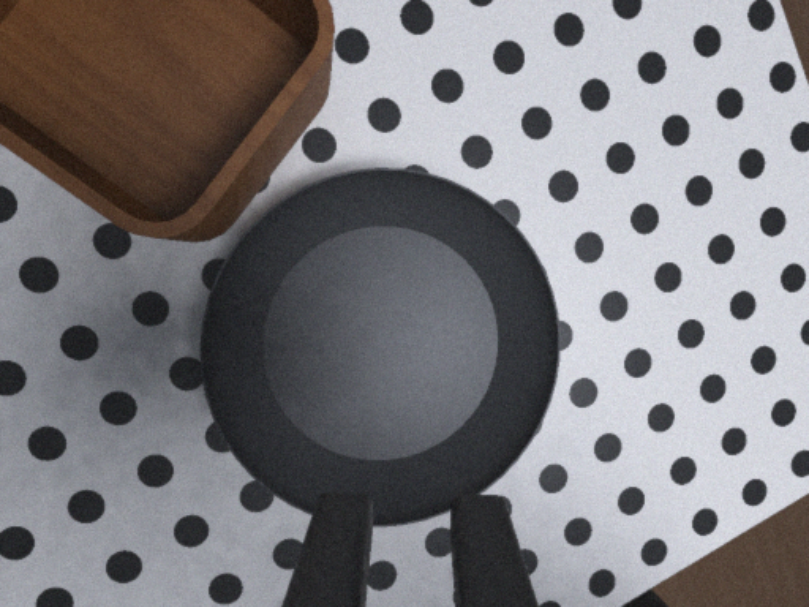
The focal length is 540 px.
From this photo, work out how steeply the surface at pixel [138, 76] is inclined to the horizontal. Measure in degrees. 0°.
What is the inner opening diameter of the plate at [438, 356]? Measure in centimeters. 16.1 centimeters.
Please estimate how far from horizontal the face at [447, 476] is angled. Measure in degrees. 36°.
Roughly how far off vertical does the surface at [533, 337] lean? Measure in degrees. 52°.
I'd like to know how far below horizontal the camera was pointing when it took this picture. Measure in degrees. 79°.
